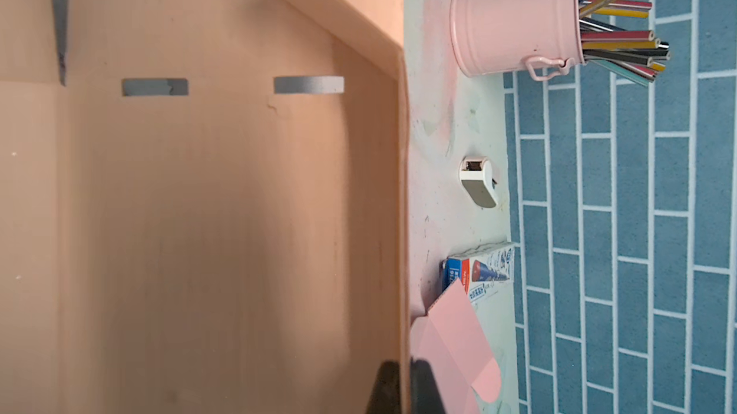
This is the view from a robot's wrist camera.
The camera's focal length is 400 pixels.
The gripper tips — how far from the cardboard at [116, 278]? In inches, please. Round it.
4 inches away.
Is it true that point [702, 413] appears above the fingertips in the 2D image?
No.
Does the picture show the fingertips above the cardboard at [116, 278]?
No.
